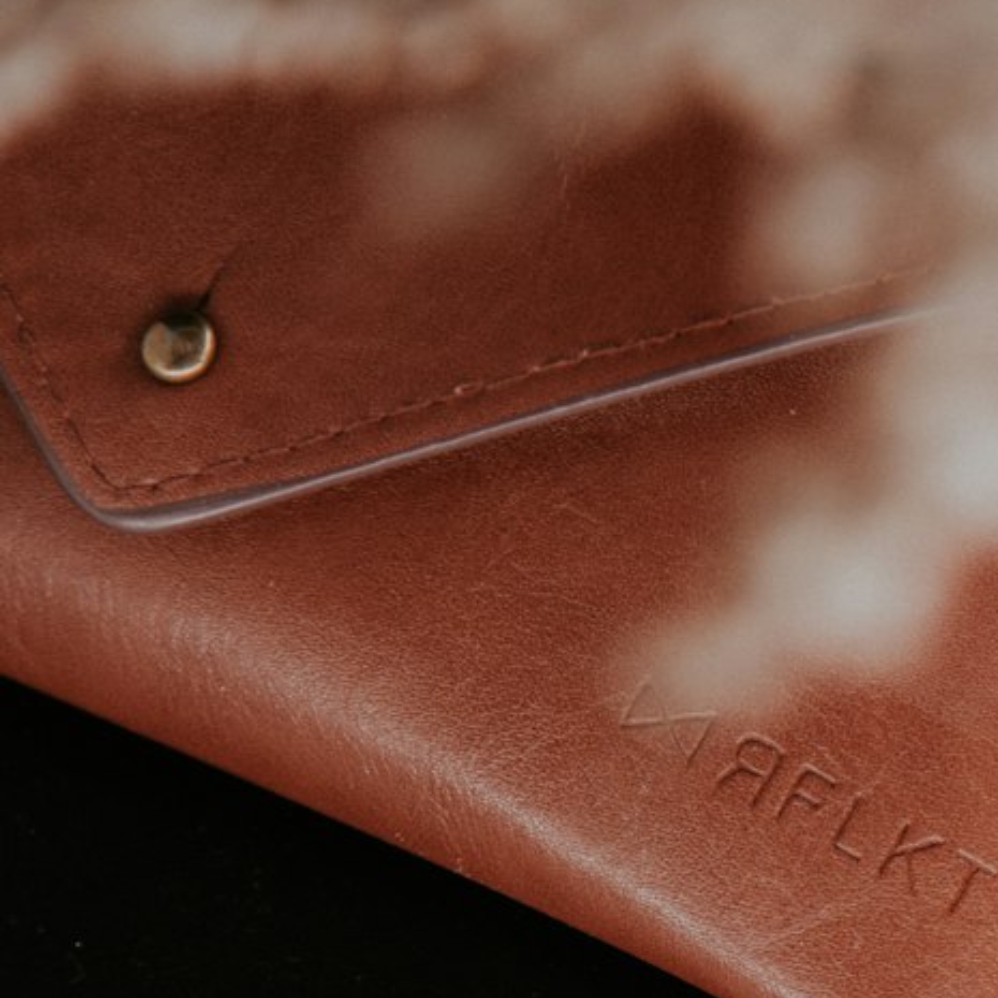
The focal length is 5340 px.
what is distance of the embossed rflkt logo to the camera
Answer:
That's 0.394 m.
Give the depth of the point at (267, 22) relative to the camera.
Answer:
Depth: 0.405 m.
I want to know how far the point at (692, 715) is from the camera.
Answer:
About 0.397 m from the camera.
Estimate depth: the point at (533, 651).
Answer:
It's roughly 0.399 m from the lens.
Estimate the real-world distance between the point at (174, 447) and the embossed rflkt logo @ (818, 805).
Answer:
It comes to 0.056 m.
